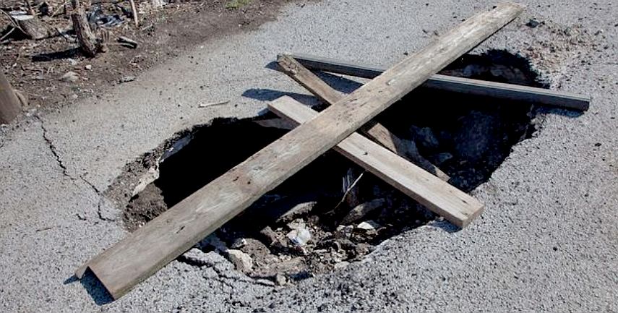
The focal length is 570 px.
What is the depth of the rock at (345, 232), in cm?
419.5
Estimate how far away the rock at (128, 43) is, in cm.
611.7
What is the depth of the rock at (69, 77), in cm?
555.9
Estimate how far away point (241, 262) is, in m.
3.774
